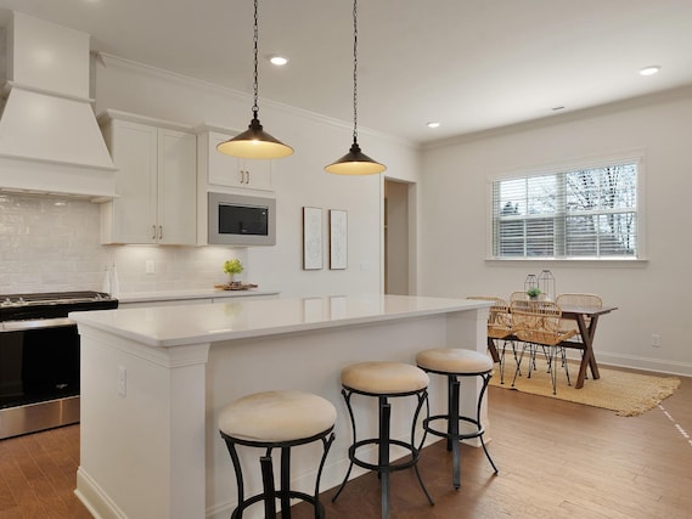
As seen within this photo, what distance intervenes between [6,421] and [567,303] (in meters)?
5.18

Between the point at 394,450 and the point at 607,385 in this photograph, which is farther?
the point at 607,385

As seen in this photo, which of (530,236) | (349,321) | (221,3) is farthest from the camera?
(530,236)

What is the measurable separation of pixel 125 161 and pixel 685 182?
538cm

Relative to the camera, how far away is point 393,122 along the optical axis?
239 inches

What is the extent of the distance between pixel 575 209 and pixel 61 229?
535 centimetres

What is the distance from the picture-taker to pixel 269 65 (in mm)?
4307

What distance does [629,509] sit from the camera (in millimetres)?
2264

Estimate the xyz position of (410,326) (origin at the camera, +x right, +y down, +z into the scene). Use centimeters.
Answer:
(40, 41, 298)

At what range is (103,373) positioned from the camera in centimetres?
224

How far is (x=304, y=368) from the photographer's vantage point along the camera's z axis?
240cm

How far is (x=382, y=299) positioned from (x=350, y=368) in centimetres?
95

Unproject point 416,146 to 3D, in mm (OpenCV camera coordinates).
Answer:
(1059, -1697, 7198)

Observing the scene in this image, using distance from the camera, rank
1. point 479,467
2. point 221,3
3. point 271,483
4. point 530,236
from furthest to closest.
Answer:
point 530,236 → point 221,3 → point 479,467 → point 271,483

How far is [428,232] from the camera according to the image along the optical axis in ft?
23.7

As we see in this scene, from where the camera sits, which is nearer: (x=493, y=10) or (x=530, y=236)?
(x=493, y=10)

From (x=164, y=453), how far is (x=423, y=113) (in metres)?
4.92

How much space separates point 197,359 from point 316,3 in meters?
2.62

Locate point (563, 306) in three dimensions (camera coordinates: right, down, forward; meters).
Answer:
(2.19, 0.48, 4.81)

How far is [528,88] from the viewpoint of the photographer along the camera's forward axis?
16.0 ft

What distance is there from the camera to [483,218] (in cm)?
656

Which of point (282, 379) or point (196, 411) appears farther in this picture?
point (282, 379)

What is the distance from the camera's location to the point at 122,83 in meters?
4.23
